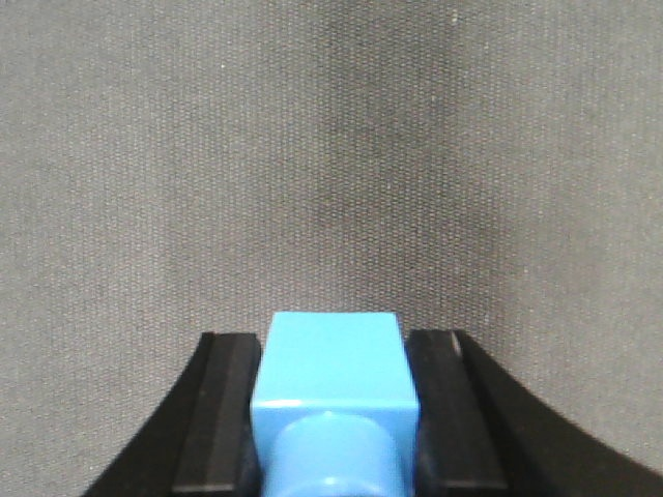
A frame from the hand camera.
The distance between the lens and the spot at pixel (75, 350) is 8.3 inches.
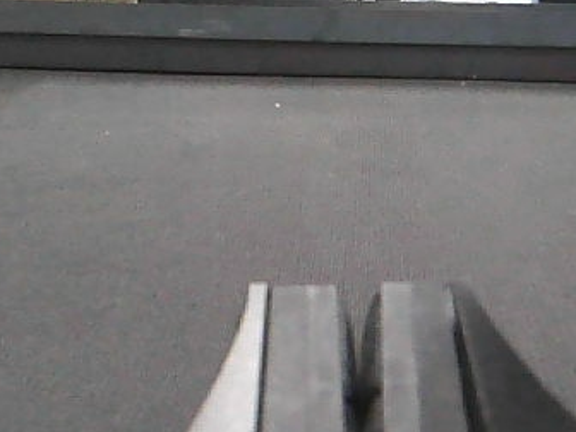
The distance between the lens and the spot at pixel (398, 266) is 20.1 inches.
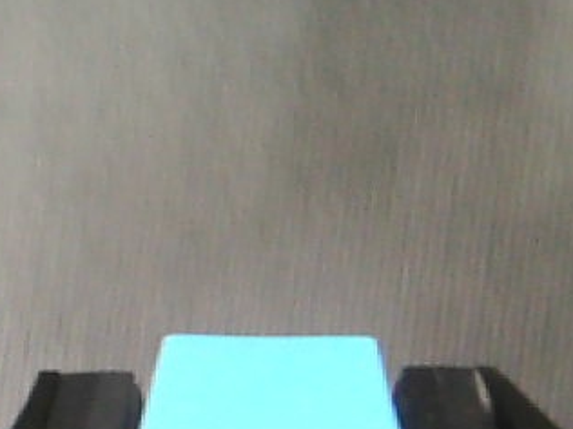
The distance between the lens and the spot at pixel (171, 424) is 3.7 inches.
